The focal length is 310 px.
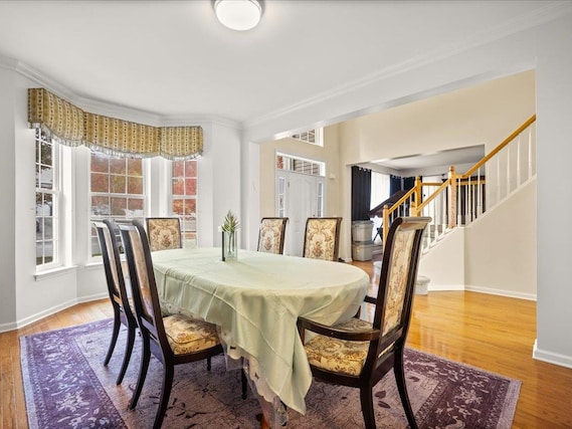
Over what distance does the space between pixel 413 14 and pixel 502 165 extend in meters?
3.58

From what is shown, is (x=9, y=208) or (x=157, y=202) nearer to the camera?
(x=9, y=208)

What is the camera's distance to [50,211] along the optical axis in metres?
3.51

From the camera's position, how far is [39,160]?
336 centimetres

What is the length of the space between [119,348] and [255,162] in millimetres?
3258

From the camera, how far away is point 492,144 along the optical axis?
502 cm

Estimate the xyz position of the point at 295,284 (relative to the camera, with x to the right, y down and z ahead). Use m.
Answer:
(0.05, 0.36, 1.57)

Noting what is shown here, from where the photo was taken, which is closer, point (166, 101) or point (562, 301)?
point (562, 301)

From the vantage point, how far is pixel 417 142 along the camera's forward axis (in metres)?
5.91

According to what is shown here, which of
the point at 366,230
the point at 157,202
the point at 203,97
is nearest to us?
the point at 203,97

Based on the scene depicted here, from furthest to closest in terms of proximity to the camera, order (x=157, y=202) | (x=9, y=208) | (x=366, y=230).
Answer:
1. (x=366, y=230)
2. (x=157, y=202)
3. (x=9, y=208)

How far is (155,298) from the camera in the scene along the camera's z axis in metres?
1.50

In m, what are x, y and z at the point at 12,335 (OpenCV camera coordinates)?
(-2.49, 1.10, 2.75)

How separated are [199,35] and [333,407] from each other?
2.83 metres

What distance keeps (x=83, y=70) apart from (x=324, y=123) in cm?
264

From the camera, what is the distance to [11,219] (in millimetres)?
2868

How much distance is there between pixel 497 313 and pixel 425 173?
6631 mm

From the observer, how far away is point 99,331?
2824 millimetres

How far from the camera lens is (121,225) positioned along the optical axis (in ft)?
5.19

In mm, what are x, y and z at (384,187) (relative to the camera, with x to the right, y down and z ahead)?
(2938, -812, 9152)

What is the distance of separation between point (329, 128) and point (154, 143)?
13.1ft

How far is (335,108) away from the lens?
11.7ft
